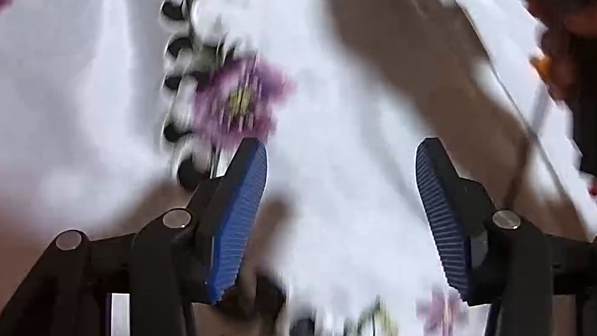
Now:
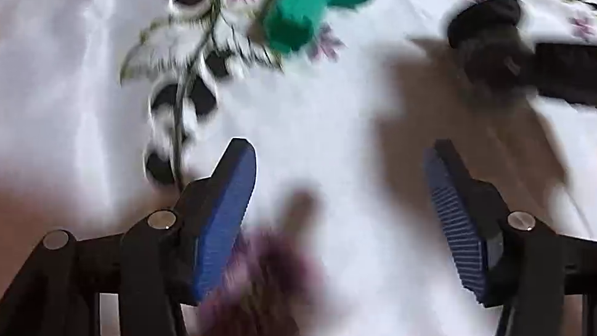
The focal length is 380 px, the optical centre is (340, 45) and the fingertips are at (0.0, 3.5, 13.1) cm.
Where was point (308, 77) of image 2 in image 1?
out of view
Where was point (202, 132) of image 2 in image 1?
out of view
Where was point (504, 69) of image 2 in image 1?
out of view
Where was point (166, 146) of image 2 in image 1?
out of view
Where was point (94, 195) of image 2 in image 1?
[116, 30]
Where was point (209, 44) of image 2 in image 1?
out of view
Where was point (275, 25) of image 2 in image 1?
out of view
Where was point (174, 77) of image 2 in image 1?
out of view
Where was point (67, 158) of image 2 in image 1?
[95, 7]
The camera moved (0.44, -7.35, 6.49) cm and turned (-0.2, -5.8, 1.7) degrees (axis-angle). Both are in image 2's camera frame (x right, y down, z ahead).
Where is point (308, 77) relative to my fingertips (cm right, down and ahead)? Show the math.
Match in image 1: out of view, so can't triangulate
Estimated depth ~ 20.7 cm
Right of the camera = (x - centre x) * depth / focal length = (308 - 340) * 20.7 / 380 = -1.7 cm
Down from the camera = (y - centre y) * depth / focal length = (77 - 45) * 20.7 / 380 = 1.7 cm
Offset = (right, down, depth) - fingertips = (-1.7, 1.7, 20.7) - (0.0, 3.5, 13.1) = (-1.7, -1.8, 7.6) cm
If I closed now, would that point be between the fingertips? no
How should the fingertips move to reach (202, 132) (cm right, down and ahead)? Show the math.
Match in image 1: out of view, so can't triangulate
Estimated depth ~ 16.9 cm
Right of the camera ~ -6.6 cm
Down from the camera ~ 4.1 cm
Offset = (right, down, depth) - fingertips = (-6.6, 4.1, 16.9) - (0.0, 3.5, 13.1) = (-6.6, 0.6, 3.8) cm
If I closed now, would that point be between the fingertips? no
